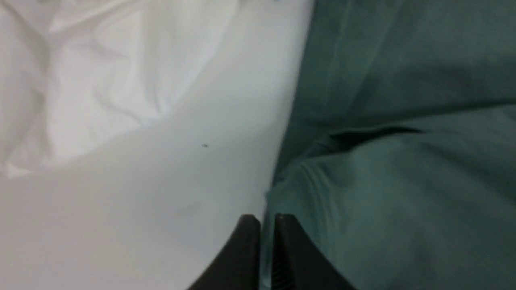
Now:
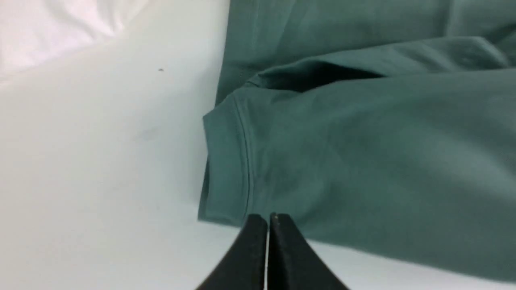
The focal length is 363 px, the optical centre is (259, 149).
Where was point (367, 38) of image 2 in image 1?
[442, 105]
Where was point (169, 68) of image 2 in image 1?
[216, 146]
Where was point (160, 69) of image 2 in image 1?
[204, 145]
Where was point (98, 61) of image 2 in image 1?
[148, 140]
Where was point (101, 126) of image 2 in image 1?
[154, 202]
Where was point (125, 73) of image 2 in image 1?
[173, 151]
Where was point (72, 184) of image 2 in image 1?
[132, 256]
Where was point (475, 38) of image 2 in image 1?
out of view
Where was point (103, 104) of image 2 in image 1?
[155, 182]
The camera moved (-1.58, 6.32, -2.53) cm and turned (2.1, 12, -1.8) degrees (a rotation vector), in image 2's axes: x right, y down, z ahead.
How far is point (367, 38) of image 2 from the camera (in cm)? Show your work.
Same point in image 1: (442, 105)
Lens distortion: small
With the camera's turn undone = (442, 105) rotated by (-2.1, -12, 1.8) degrees = (355, 126)
Shift in y = 126 - 38 = 88 px
Pixels from centre = 126 - 149 = -23 px
Depth = (focal length * move down - pixels from centre * move ahead) / shift = (363 * 6.32 - (-23) * (-2.53)) / 88 = (2294.16 - 58.19) / 88 = 2235.97 / 88 = 25.4 cm
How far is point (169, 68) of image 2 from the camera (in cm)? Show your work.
Same point in image 1: (216, 146)
Lens distortion: small
With the camera's turn undone = (216, 146) rotated by (-2.1, -12, 1.8) degrees = (136, 157)
Shift in y = 157 - 68 = 89 px
Pixels from centre = 157 - 149 = 8 px
Depth = (focal length * move down - pixels from centre * move ahead) / shift = (363 * 6.32 - 8 * (-2.53)) / 89 = (2294.16 - (-20.24)) / 89 = 2314.4 / 89 = 26.0 cm
